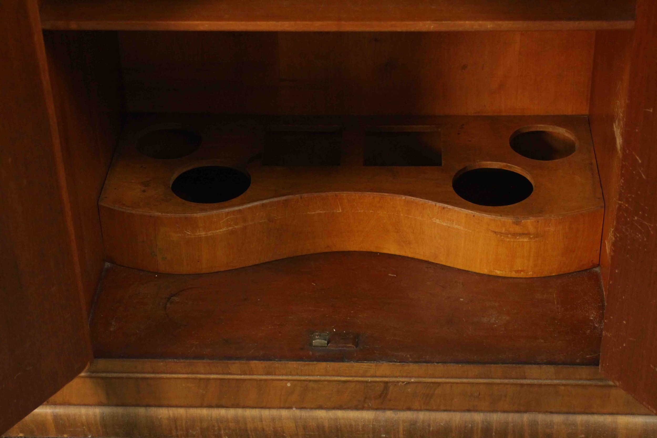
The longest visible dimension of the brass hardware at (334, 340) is 0.05 metres.
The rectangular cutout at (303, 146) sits 1.74 metres from the camera.
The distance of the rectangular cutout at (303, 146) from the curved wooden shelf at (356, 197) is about 0.22 metres.
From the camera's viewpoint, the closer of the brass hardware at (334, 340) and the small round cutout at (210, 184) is the brass hardware.
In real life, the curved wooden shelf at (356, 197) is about 0.55 metres long.
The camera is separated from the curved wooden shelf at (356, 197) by 1.54 metres.
